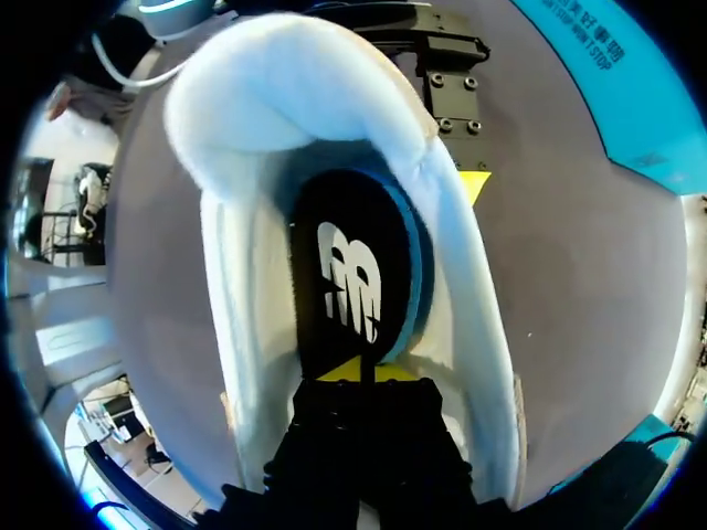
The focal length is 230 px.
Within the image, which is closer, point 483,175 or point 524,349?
point 483,175

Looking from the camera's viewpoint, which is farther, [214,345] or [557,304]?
[214,345]

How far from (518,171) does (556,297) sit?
0.091 metres

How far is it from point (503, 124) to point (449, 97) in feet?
0.298

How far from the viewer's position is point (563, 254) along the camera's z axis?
0.123m

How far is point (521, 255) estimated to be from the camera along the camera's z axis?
127 mm

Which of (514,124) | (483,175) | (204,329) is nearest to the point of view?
(483,175)

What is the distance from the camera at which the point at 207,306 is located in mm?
151

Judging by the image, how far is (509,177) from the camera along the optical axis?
0.406ft

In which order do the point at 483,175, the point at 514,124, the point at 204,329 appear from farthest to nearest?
the point at 204,329
the point at 514,124
the point at 483,175

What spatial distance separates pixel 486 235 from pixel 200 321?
0.223m

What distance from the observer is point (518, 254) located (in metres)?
0.127

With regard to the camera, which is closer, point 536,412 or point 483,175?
point 483,175

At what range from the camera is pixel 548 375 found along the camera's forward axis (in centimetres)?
12.8

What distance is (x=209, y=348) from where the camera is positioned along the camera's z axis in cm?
15.4

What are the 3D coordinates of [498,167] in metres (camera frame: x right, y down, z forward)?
(0.084, -0.068, 0.124)

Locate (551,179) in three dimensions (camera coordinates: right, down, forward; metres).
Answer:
(0.131, -0.066, 0.120)

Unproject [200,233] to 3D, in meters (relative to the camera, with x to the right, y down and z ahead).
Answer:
(-0.134, -0.030, 0.148)

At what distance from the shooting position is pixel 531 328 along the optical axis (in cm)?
12.9

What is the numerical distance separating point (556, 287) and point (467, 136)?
124 millimetres

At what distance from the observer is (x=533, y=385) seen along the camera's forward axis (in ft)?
0.427

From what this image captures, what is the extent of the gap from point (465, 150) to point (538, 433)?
0.236 meters

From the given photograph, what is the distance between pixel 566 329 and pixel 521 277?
6.4 cm
